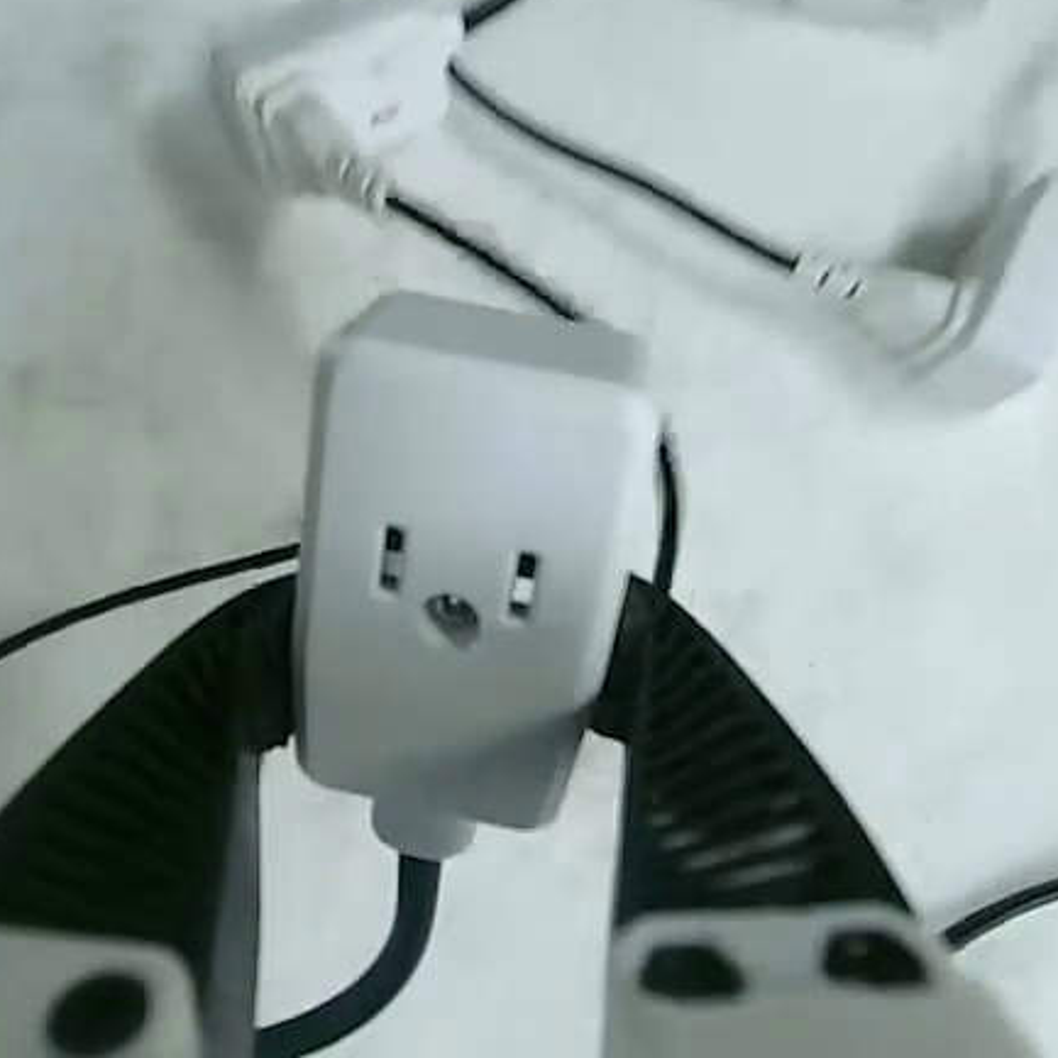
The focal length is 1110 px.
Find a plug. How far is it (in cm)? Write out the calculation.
Pixel: (487, 436)
Edges: (302, 560), (622, 603)
Span in pixels = √((622 − 302)² + (603 − 560)²) = 323 px
True span ≈ 3.4 cm
Depth = focal length × true span / span in pixels = 1110 × 3.4 / 323 = 11.7 cm
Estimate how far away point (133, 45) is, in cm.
27.8
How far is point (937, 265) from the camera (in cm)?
27.6
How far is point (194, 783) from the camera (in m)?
0.098
